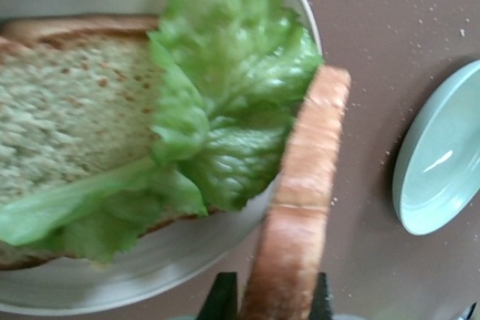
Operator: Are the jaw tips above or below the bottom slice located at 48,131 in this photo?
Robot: below
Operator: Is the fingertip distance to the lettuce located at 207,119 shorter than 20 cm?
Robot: yes
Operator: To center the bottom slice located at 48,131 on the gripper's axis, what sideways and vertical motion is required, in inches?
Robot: 3.5 to the left, 2.5 up
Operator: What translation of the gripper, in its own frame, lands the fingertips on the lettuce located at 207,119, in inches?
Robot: 1.2 to the left, 2.6 up, 1.5 forward
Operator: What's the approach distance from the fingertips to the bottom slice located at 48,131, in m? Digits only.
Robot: 0.011
